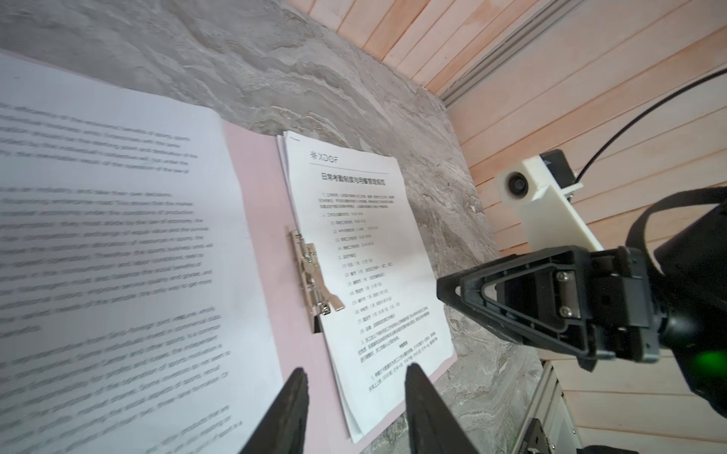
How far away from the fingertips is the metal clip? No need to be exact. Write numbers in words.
sixteen centimetres

